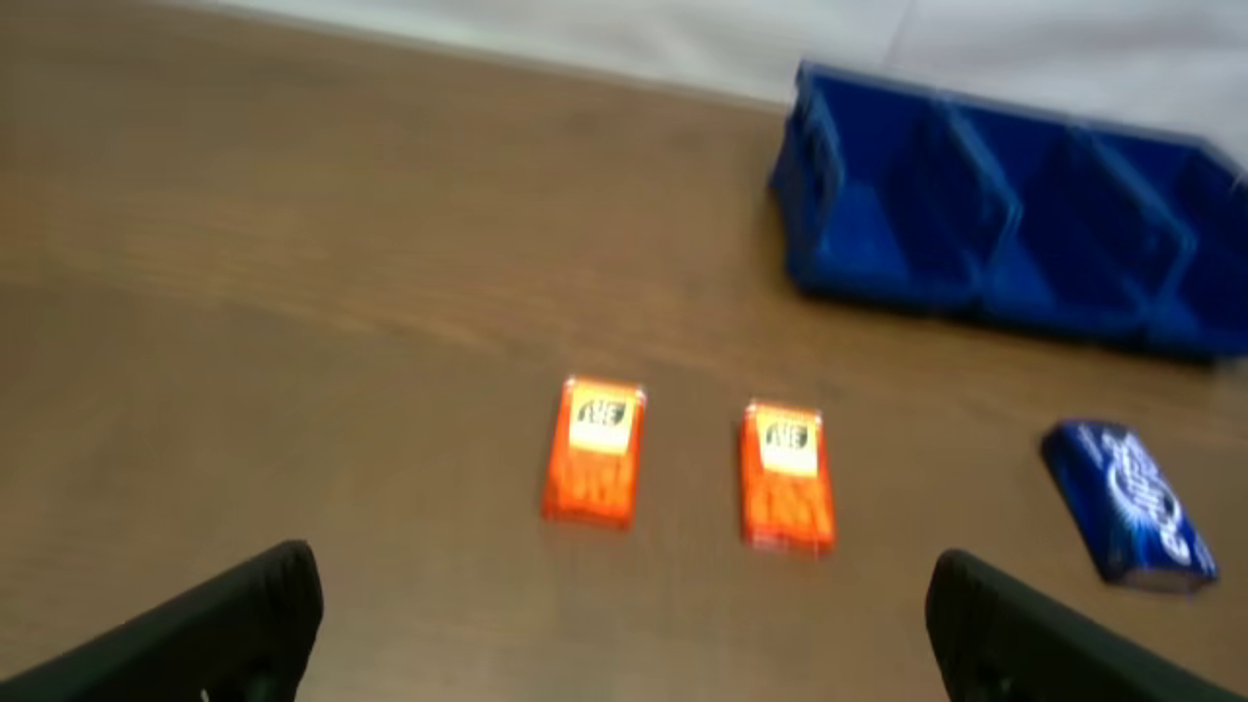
Turning the picture 90 degrees clockwise into portrait, which half would hold the blue mint pack, the top or bottom? Bottom.
In an unaltered print of this photo, which half, left or right, should you tell a friend to check for the blue mint pack? Right.
